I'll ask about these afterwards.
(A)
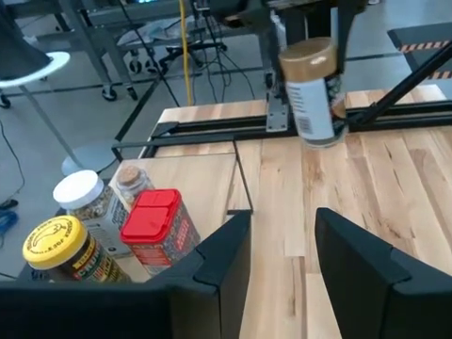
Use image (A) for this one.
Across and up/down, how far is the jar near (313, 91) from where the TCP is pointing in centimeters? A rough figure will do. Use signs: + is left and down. [-5, -3]
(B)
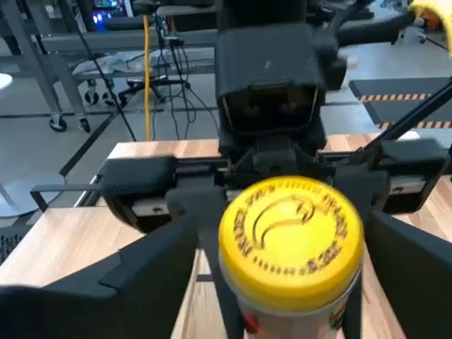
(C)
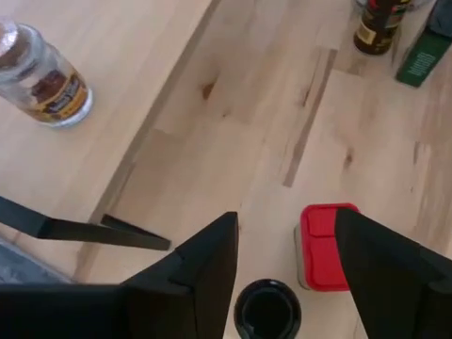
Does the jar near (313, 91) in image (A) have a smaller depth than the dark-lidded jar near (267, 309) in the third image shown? No.
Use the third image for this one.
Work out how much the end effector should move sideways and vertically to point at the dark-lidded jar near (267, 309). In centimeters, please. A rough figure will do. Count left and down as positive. [0, 9]
